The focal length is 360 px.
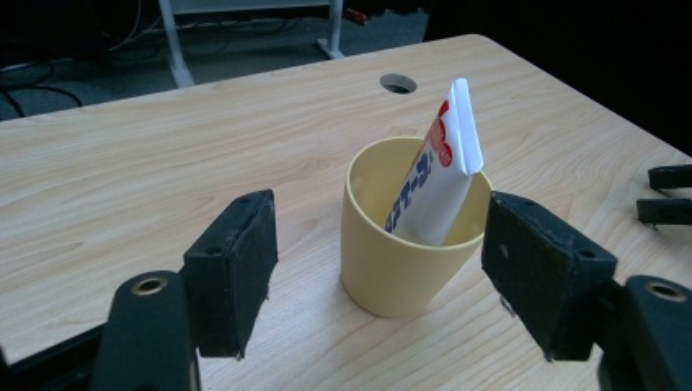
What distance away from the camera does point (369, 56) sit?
0.51m

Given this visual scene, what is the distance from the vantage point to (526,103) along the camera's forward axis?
476 millimetres

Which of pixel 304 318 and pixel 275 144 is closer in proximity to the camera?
pixel 304 318

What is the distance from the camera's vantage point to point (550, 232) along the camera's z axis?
0.251 ft

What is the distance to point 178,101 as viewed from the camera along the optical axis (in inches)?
15.08

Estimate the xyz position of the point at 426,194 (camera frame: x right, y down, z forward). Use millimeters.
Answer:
(36, -1, 158)

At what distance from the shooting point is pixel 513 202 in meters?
0.09

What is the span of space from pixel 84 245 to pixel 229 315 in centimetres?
25.2

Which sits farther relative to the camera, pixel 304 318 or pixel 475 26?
pixel 475 26

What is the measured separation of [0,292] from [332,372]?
0.723ft

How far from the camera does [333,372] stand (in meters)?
0.22

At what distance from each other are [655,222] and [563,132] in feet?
0.49

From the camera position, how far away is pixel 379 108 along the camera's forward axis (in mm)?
423

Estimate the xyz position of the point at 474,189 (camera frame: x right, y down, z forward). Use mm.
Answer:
(79, -4, 218)

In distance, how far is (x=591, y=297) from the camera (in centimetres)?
6.8

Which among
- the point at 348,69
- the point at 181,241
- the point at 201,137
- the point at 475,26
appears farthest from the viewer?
the point at 475,26

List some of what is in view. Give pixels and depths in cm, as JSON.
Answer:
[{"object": "toothpaste tube", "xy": [438, 173], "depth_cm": 14.8}]

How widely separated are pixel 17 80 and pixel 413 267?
5.817 ft
